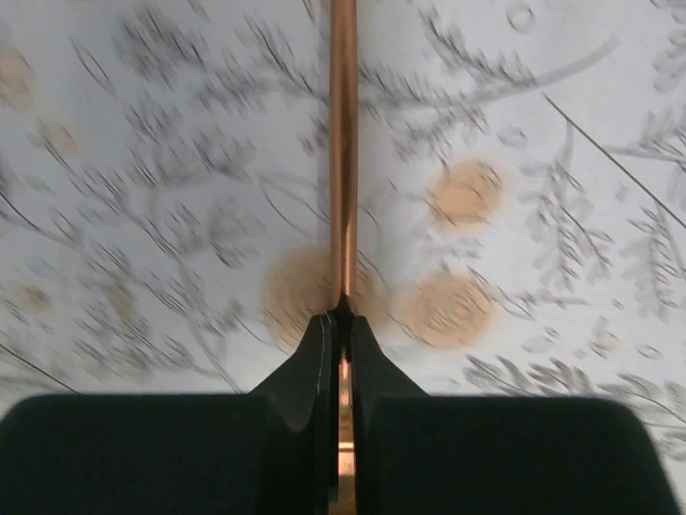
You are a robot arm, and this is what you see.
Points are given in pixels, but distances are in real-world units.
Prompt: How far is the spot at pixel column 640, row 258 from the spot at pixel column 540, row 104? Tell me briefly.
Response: Close to 5.9 centimeters.

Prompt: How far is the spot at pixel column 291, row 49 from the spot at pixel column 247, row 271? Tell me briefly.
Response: Close to 6.4 centimeters.

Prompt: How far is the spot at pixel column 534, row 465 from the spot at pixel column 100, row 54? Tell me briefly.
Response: Close to 13.4 centimeters.

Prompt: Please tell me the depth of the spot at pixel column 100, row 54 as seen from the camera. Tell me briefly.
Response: Roughly 11.9 centimeters from the viewpoint.

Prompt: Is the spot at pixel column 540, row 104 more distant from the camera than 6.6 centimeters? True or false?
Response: true

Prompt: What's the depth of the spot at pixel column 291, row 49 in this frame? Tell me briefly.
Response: I'd say 11.9 centimeters.

